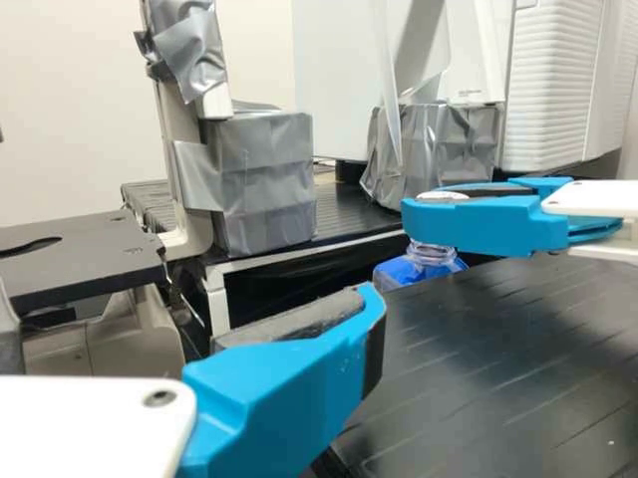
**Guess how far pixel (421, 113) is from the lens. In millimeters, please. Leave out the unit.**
421

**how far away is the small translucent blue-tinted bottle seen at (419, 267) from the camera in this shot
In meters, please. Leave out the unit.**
0.347

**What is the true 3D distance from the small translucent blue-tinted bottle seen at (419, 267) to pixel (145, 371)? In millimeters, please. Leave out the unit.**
227

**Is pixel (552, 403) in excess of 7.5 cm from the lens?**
yes

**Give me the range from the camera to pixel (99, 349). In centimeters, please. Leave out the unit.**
31.8

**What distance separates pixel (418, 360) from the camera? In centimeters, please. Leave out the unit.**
20.7

